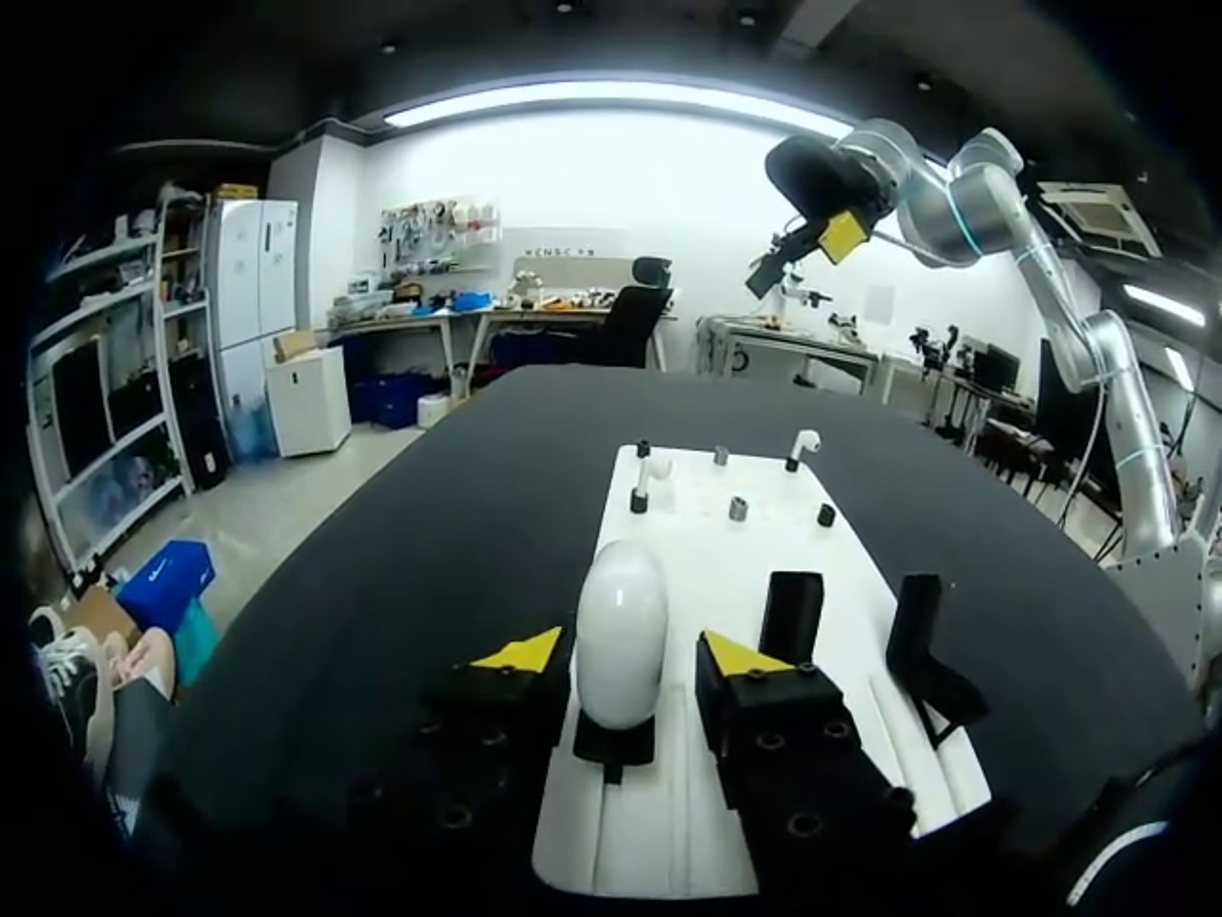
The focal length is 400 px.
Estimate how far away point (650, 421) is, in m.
0.418
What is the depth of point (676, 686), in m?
0.133
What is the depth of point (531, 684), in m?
0.077
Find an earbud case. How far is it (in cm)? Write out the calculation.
Pixel: (623, 604)
Opposite edges: (577, 636), (665, 636)
Size in pixels = 665 - 577 = 88 px
Physical size ≈ 2.2 cm
Distance = focal length × physical size / size in pixels = 400 × 2.2 / 88 = 10.0 cm
